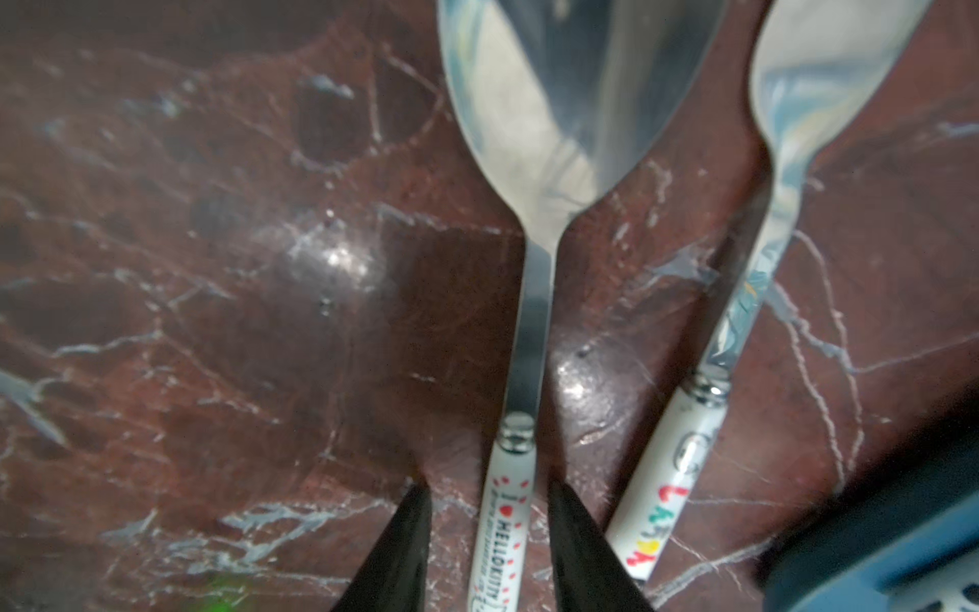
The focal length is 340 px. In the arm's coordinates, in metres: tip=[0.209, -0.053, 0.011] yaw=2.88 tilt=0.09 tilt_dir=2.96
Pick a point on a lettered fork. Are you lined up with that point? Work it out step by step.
Lettered fork: pixel (741, 317)
Spot straight below the gripper: (489, 498)
Error right in the image ~ 0.048 m
Error up in the image ~ 0.055 m
Image right, in the arm's axes = (cos(yaw), sin(yaw)) = (cos(2.88), sin(2.88)) = (-0.966, 0.259)
Image up, in the arm's axes = (-sin(yaw), cos(yaw)) = (-0.259, -0.966)
Move = error right * image right + error up * image up = 0.048 * (-0.966, 0.259) + 0.055 * (-0.259, -0.966) = (-0.061, -0.041) m
New position = tip + move = (0.209, -0.053) + (-0.061, -0.041) = (0.148, -0.094) m
Distance to move = sqrt((-0.061)**2 + (-0.041)**2) = 0.073 m
Lined up (within 0.02 m)? 0.073 >= 0.02, so no
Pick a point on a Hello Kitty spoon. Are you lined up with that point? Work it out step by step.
Hello Kitty spoon: pixel (531, 297)
Spot straight below the gripper: (489, 498)
Error right in the image ~ 0.008 m
Error up in the image ~ 0.060 m
Image right, in the arm's axes = (cos(yaw), sin(yaw)) = (cos(2.88), sin(2.88)) = (-0.966, 0.259)
Image up, in the arm's axes = (-sin(yaw), cos(yaw)) = (-0.259, -0.966)
Move = error right * image right + error up * image up = 0.008 * (-0.966, 0.259) + 0.060 * (-0.259, -0.966) = (-0.023, -0.056) m
New position = tip + move = (0.209, -0.053) + (-0.023, -0.056) = (0.186, -0.109) m
Distance to move = sqrt((-0.023)**2 + (-0.056)**2) = 0.061 m
Lined up (within 0.02 m)? 0.061 >= 0.02, so no
